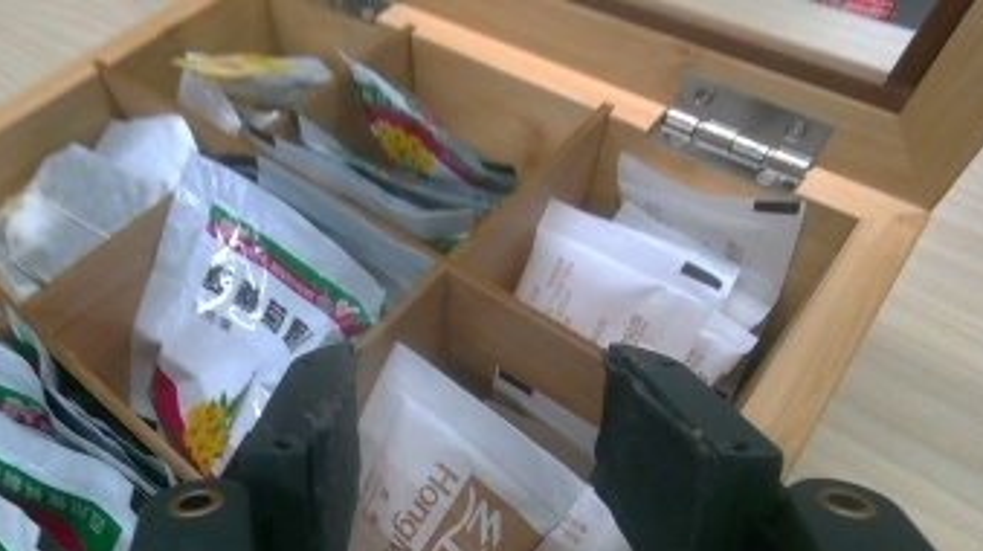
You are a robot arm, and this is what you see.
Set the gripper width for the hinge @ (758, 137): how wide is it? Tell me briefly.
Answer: The hinge @ (758, 137): about 1.7 cm.
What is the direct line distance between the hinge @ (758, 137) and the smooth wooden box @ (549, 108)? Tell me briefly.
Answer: Best guess: 5.5 cm.
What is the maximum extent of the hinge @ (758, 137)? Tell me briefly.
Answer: It measures roughly 3.7 cm.
